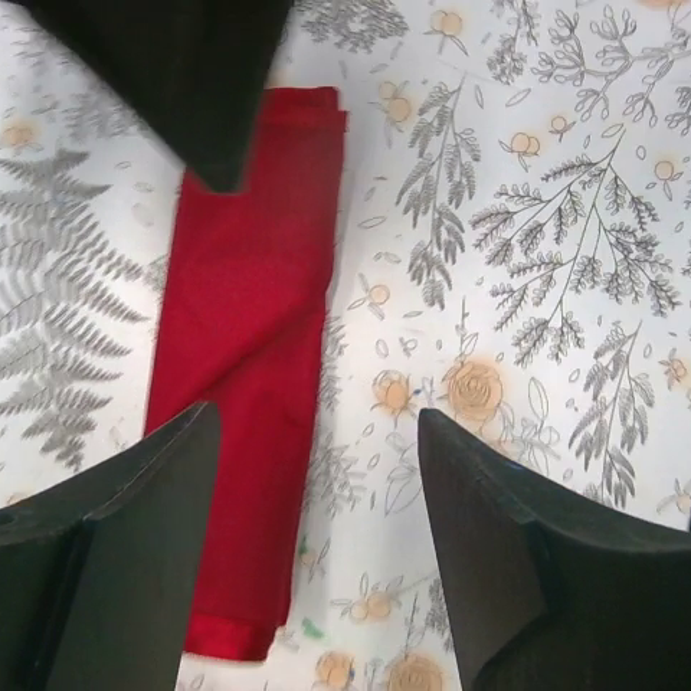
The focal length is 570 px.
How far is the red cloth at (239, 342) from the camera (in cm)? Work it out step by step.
Real size ≈ 23.0 cm
Opposite edges: (201, 654), (271, 91)
Size in the image = √((271 − 201)² + (654 − 91)²) = 567 px
Depth = focal length × real size ÷ size in the image = 570 × 23.0 ÷ 567 = 23.1 cm
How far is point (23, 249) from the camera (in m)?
0.275
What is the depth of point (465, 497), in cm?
9.8
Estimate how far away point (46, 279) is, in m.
0.275
